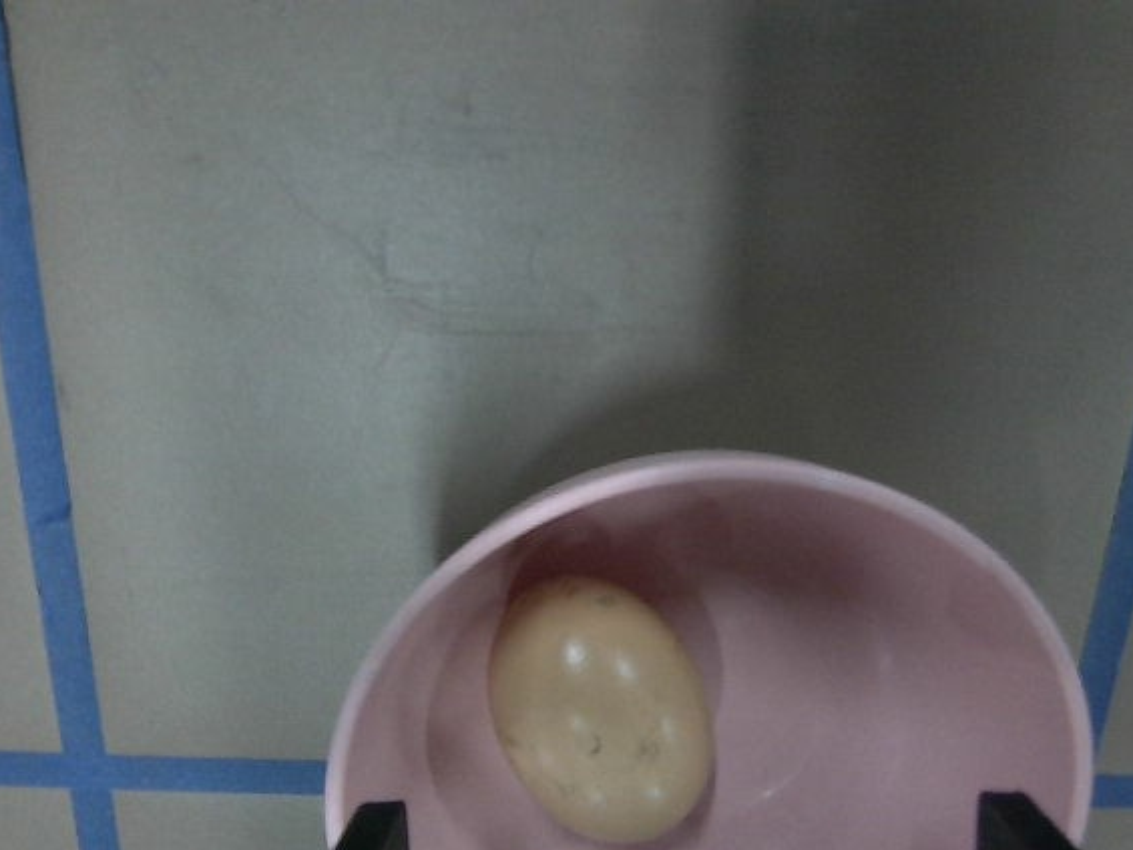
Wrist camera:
Give your best guess for how wide the egg is. Report lengths in cm. around 4.1 centimeters
What's the depth to the small pink bowl in cm? around 19.9 centimeters
What's the range from the camera to the egg in cm? around 17.8 centimeters
